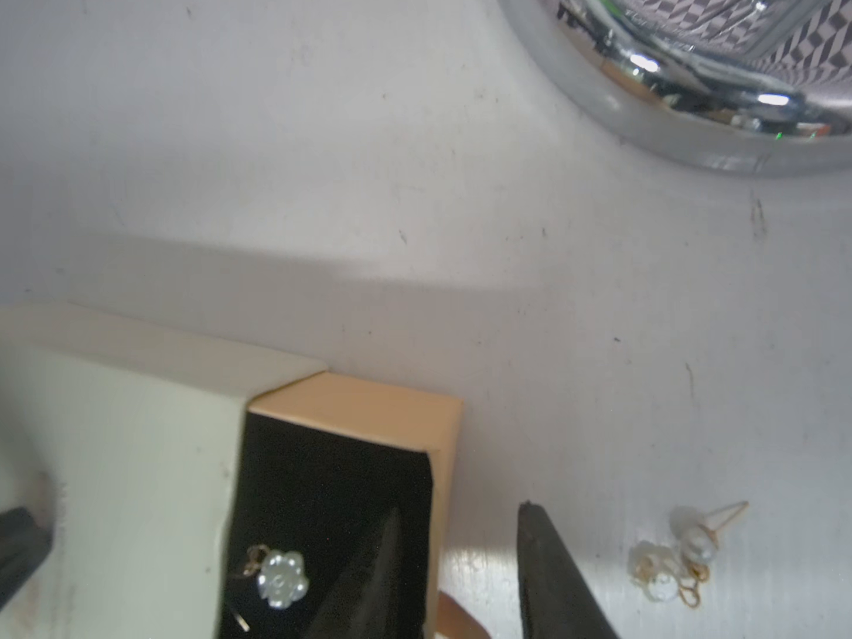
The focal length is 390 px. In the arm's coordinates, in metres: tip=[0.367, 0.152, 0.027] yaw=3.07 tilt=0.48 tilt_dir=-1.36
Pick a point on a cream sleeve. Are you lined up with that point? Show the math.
Cream sleeve: pixel (57, 453)
Where the gripper would land: (439, 523)
Error right in the image: about -0.083 m
Error up in the image: about 0.017 m
Image right, in the arm's axes = (cos(yaw), sin(yaw)) = (cos(3.07), sin(3.07)) = (-0.997, 0.072)
Image up, in the arm's axes = (-sin(yaw), cos(yaw)) = (-0.072, -0.997)
Move = error right * image right + error up * image up = -0.083 * (-0.997, 0.072) + 0.017 * (-0.072, -0.997) = (0.082, -0.023) m
Target = tip + move = (0.367, 0.152) + (0.082, -0.023) = (0.449, 0.129) m
Length of the move = sqrt(0.082^2 + (-0.023)^2) = 0.085 m
Lined up (within 0.02 m)? 0.085 >= 0.02, so no
